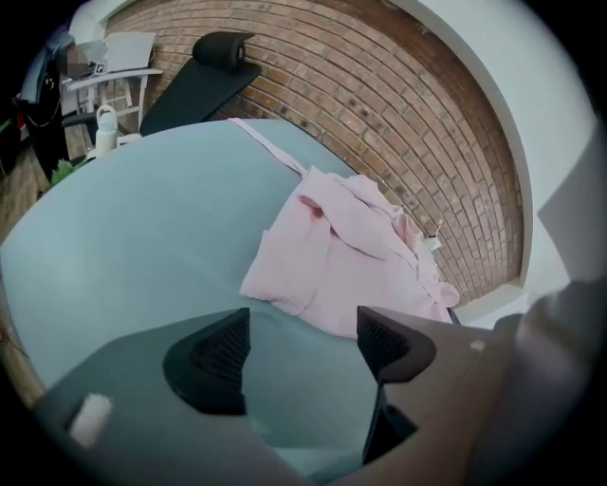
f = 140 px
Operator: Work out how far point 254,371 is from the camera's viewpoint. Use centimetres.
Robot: 8.8 centimetres
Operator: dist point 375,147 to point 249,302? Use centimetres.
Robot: 66.7 centimetres
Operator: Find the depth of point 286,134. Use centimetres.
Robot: 37.8 centimetres
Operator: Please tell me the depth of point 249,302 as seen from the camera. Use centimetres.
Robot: 11.8 centimetres
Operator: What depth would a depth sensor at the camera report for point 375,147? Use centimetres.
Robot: 48.7 centimetres
